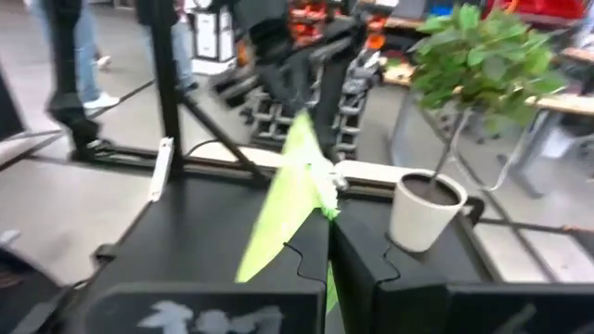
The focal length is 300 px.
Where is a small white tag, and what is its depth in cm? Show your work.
Location: (165, 145)
Endpoints: (154, 201), (168, 139)
Apparent size = sqrt((168 - 154)^2 + (201 - 139)^2) = 64 px
True size: about 14.9 cm
Depth = focal length * true size / apparent size = 300 * 14.9 / 64 = 69.8 cm
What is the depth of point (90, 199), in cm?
178.1
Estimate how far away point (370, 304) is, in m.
0.062
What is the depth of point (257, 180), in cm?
77.6
